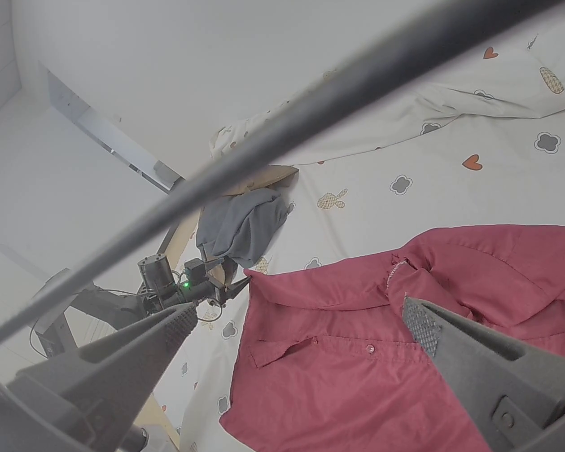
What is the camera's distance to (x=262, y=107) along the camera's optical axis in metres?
1.198

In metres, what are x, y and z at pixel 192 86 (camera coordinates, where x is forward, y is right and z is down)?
(1.221, -0.566, -0.829)

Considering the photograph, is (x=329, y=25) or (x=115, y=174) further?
(x=115, y=174)

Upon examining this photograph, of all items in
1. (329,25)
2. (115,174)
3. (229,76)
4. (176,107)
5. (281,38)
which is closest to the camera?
(329,25)

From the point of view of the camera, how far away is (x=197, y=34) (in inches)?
36.00

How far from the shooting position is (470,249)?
264 millimetres

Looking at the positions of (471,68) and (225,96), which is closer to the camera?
(471,68)

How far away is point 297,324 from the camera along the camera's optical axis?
0.441 m

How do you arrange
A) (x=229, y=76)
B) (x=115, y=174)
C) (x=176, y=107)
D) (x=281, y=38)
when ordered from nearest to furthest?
1. (x=281, y=38)
2. (x=229, y=76)
3. (x=176, y=107)
4. (x=115, y=174)

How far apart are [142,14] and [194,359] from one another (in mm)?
1623

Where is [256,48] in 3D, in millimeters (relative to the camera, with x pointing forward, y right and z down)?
(901, -137, -820)

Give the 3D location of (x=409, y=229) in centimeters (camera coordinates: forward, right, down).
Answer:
(37.2, 22.1, 1.0)

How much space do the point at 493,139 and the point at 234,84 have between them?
1218mm

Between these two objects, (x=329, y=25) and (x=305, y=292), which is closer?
(x=305, y=292)

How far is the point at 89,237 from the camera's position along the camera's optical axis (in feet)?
8.977

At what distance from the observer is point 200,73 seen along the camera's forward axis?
112.5 centimetres

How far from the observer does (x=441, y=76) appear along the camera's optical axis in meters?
0.358

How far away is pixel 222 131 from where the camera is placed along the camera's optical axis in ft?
4.372

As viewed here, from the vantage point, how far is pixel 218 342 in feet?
1.823

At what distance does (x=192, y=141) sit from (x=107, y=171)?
97.41 inches

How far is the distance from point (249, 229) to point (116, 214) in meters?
3.416

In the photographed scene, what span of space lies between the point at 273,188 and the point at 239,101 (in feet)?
2.501

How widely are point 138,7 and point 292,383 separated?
67.11 inches
